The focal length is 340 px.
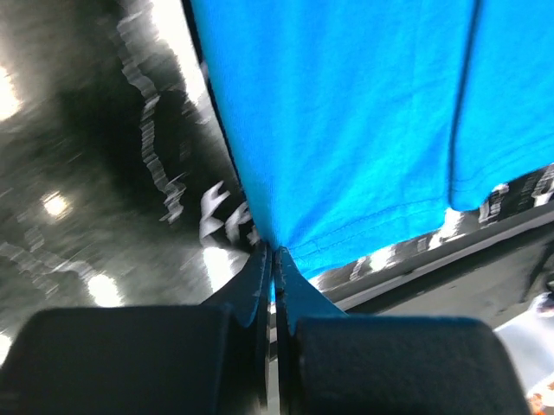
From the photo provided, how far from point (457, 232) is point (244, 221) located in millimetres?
152

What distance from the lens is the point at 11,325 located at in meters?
0.032

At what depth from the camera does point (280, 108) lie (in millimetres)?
112

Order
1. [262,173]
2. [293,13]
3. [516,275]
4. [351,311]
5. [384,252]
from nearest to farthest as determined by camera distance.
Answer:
[351,311], [293,13], [262,173], [384,252], [516,275]

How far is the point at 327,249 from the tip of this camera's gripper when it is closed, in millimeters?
27

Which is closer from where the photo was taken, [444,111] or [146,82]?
[146,82]

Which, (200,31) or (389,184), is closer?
(200,31)

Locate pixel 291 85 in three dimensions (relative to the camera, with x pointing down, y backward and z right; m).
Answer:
(-0.041, -0.109, 0.004)

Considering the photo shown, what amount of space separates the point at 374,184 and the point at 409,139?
2.5 centimetres

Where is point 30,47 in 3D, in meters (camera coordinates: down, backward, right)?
(-0.040, -0.082, -0.061)

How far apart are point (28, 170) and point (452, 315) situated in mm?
304

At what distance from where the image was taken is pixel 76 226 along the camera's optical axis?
4.34 inches

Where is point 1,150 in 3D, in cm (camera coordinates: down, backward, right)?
(-1.6, -9.0, -7.5)

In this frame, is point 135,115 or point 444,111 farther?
point 444,111

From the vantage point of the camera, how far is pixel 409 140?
0.150 m

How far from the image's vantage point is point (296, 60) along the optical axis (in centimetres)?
10.7

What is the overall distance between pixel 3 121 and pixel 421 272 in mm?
246

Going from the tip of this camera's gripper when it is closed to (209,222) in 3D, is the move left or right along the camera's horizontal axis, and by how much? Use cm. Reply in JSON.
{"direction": "left", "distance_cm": 2.5}

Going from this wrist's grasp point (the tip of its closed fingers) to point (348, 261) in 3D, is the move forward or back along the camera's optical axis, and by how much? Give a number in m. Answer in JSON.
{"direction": "forward", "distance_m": 0.020}

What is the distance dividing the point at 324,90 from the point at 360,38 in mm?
21

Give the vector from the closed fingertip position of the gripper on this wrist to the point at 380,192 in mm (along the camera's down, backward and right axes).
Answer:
(-28, -8, 49)

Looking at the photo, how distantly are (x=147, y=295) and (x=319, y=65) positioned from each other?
11.0 cm

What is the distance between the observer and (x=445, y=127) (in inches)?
6.14

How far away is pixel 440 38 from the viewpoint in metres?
0.129

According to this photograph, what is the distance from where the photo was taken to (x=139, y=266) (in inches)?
5.07

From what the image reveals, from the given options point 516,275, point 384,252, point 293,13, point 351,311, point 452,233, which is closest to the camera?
point 351,311

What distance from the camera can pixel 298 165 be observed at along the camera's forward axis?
5.02 inches
